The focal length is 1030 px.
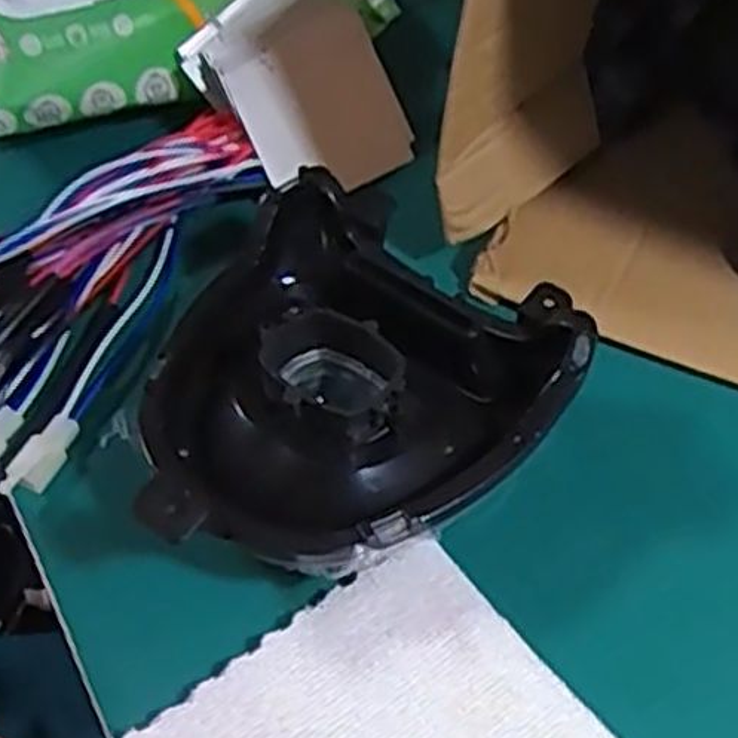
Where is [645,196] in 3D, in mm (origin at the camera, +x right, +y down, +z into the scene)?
(117, -71, 442)

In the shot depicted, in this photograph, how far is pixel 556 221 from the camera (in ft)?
1.412

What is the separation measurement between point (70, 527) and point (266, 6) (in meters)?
0.243

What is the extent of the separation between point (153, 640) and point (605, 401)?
186mm

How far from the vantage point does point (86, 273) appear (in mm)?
417

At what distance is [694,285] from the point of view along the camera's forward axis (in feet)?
1.383

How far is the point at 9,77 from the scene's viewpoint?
43.4 centimetres

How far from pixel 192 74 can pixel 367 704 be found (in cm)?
28.0

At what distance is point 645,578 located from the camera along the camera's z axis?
0.344 m

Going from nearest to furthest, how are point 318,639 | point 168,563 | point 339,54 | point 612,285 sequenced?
point 318,639, point 168,563, point 612,285, point 339,54

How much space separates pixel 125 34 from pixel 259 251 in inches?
5.05

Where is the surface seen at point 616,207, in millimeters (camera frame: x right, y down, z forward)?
(105, -66, 439)

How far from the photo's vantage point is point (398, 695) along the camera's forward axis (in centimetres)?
31.0

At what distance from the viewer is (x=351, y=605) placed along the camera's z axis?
330mm

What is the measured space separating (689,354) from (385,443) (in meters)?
0.138

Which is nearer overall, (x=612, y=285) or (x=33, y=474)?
(x=33, y=474)

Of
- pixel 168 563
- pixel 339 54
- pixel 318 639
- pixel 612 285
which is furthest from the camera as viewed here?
pixel 339 54

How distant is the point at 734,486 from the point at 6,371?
276 millimetres

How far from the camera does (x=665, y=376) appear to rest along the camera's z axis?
39.5 cm

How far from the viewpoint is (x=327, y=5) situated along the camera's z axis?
0.464 m

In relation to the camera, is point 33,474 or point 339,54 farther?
point 339,54

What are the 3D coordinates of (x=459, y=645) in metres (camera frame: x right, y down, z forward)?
(0.029, 0.089, 0.319)

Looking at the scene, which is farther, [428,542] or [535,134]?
[535,134]
